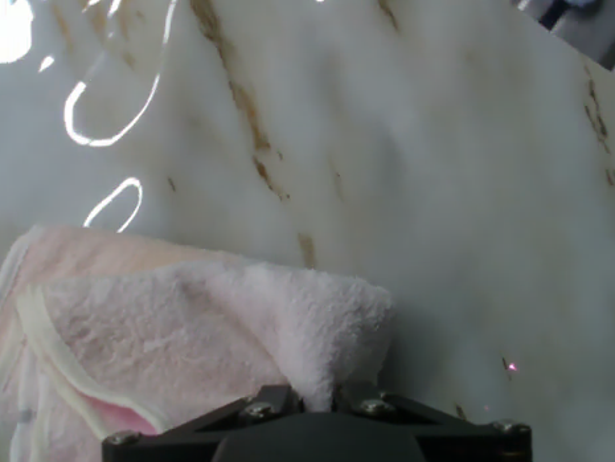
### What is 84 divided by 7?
84 divided by 7 is 12.

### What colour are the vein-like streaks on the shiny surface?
Brown

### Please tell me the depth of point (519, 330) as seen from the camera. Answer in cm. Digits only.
30

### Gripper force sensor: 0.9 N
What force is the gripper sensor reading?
The gripper force sensor reads 0.9 N.

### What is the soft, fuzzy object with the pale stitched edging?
It is a folded cloth, like a small towel.

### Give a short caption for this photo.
Gripper at a folded cloth on a marbled surface

